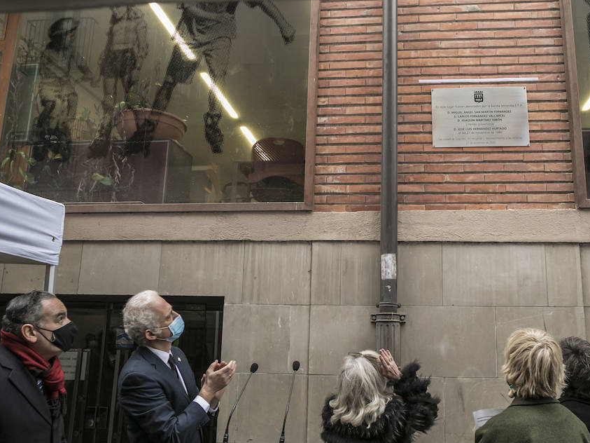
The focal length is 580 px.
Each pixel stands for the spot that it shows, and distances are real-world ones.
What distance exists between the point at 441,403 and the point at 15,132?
5.60m

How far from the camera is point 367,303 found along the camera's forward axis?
5.44 m

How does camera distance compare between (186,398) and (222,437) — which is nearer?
(186,398)

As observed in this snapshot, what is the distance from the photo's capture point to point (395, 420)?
137 inches

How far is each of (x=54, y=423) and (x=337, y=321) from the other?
2.80 metres

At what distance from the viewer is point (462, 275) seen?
5353 mm

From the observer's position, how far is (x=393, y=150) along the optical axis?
5.54 metres

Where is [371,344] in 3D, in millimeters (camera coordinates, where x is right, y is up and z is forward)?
(718, -1150, 5354)

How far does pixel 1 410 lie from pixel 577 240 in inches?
186

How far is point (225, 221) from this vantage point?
5.95 meters

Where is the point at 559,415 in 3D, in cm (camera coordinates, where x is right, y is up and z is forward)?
(134, -98, 281)

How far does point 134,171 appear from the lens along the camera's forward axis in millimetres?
6504

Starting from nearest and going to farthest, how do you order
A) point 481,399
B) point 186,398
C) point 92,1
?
point 92,1
point 186,398
point 481,399

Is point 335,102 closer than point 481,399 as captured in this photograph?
No

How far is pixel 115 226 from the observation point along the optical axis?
6.20 m

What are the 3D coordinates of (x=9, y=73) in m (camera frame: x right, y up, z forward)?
(-3.33, 1.73, 7.21)

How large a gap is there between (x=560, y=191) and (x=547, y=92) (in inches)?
41.3

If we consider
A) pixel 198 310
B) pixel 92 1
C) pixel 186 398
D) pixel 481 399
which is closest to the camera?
pixel 92 1

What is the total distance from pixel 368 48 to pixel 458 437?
394cm

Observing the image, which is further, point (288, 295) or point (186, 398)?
point (288, 295)

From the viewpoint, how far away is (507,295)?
206 inches

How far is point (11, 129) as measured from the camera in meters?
7.07

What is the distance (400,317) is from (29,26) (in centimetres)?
555
